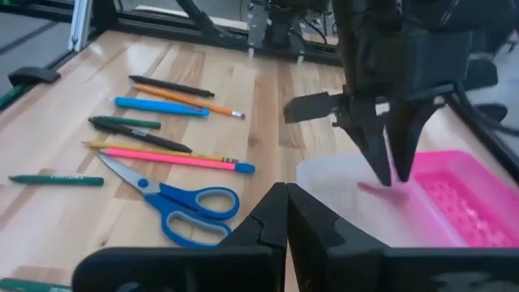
> Sliding the green crayon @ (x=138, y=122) straight sideways out of the frame, which way is the longer trip, right or left?
right
> Measuring how far the green crayon is from the green pen @ (x=29, y=179), with the tape's end hooked on the green pen @ (x=29, y=179), which way does the tape run across the photo: left or right?
right
